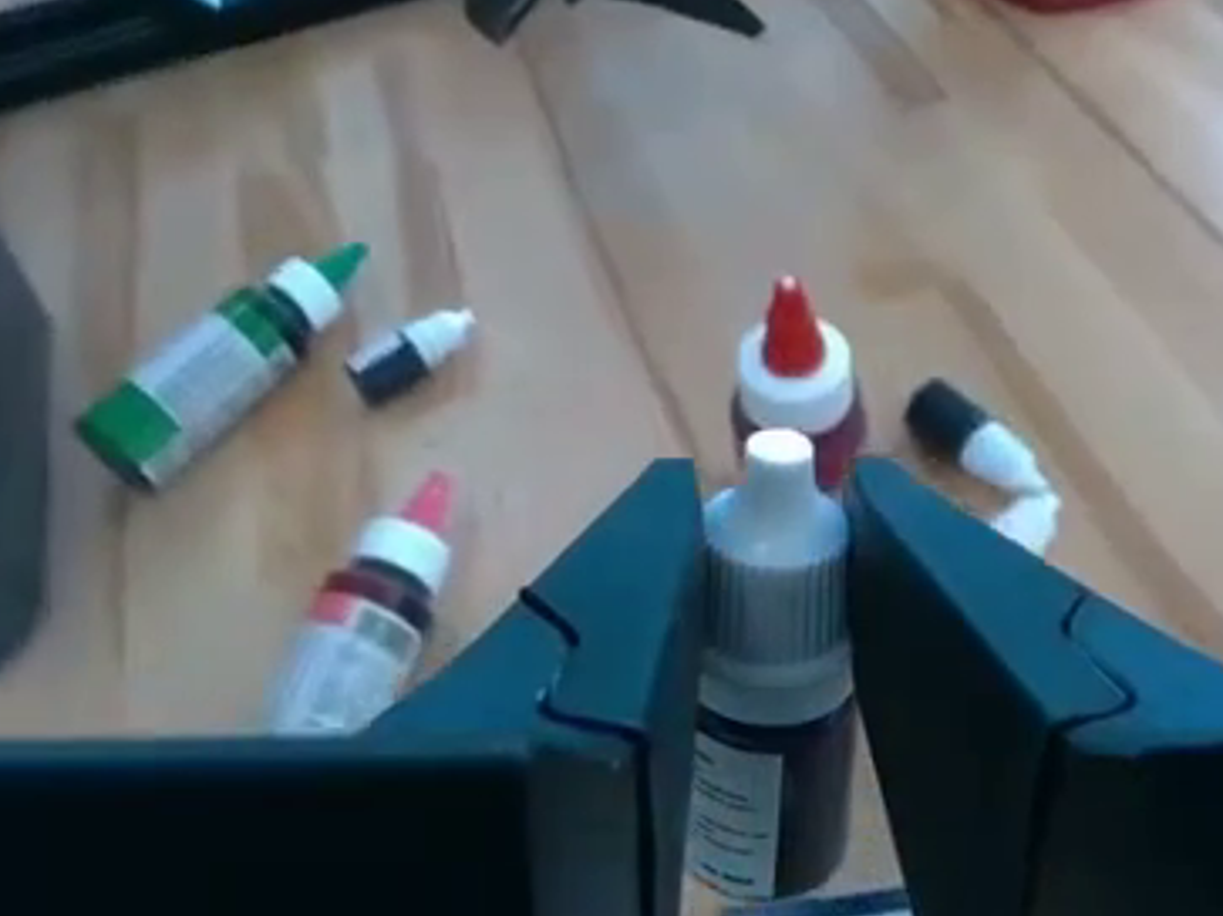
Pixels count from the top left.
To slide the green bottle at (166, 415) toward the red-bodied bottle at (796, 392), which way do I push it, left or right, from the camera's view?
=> Right
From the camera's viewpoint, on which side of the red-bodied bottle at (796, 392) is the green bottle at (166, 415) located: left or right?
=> Left
